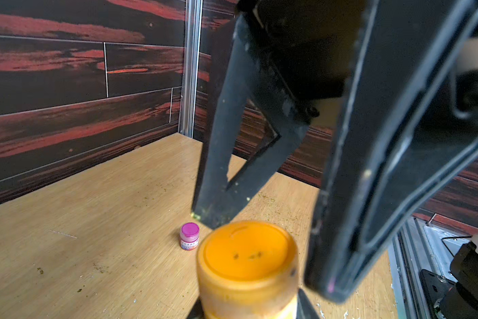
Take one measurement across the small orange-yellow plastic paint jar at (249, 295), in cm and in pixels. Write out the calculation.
Physical size ≈ 2.9 cm
Endpoints: (200, 297), (296, 294)
Size in pixels = sqrt((296 - 200)^2 + (297 - 294)^2) = 96 px
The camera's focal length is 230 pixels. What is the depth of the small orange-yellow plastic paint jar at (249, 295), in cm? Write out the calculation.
Depth = focal length * physical size / size in pixels = 230 * 2.9 / 96 = 6.9 cm
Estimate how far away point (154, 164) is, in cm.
60.8
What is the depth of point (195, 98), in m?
0.779
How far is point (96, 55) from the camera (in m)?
0.467
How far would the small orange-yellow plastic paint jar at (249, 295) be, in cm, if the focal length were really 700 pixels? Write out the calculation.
Depth = focal length * physical size / size in pixels = 700 * 2.9 / 96 = 21.1 cm
